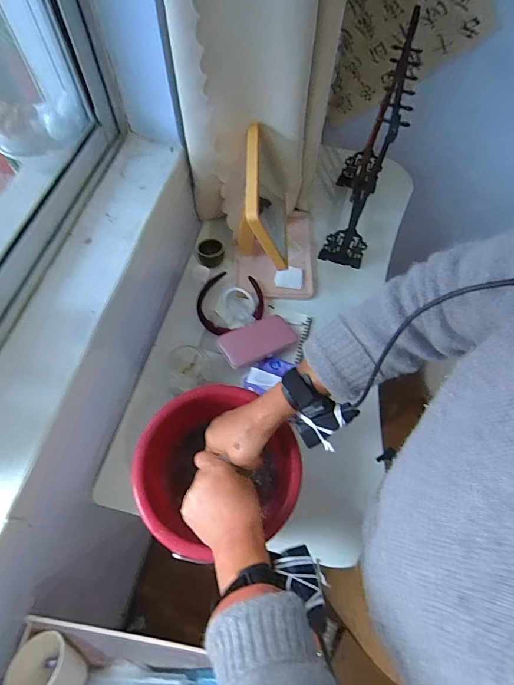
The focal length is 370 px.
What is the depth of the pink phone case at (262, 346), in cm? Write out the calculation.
Edge pixels: (223, 355), (291, 326)
True size ≈ 14.8 cm
Size in pixels = √((291 − 223)² + (355 − 326)²) = 74 px
Depth = focal length × true size ÷ size in pixels = 370 × 14.8 ÷ 74 = 74.0 cm
